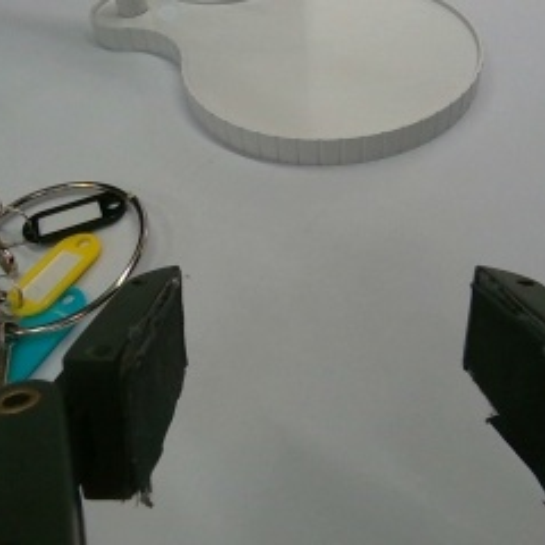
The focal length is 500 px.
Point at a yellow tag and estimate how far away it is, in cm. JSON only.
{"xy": [69, 260], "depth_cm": 21.4}
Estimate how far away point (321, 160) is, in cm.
24.1
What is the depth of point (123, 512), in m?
0.157
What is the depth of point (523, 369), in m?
0.082
